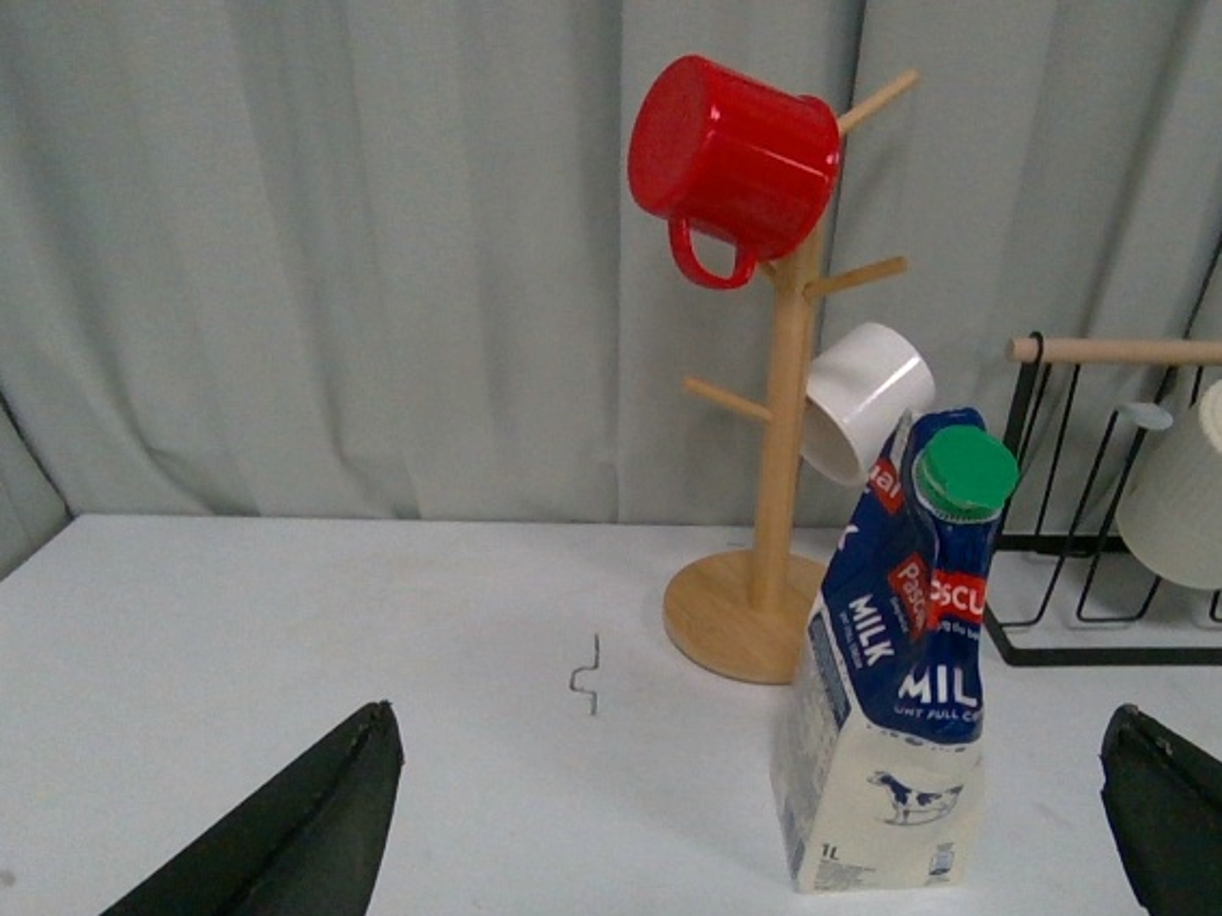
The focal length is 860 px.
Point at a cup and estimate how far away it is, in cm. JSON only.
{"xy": [731, 156], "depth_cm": 34.9}
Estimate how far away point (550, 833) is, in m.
0.400
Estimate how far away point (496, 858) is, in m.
0.386
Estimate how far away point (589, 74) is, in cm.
45.5
